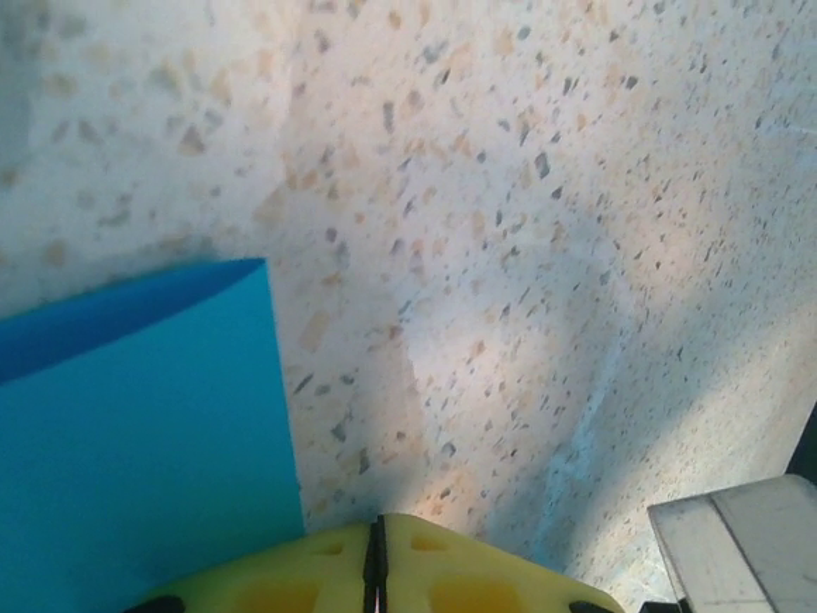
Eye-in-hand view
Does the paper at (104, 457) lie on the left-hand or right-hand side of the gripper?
The paper? left.
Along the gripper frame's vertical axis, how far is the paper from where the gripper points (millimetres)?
37mm up.
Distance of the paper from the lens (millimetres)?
It's 56mm away.
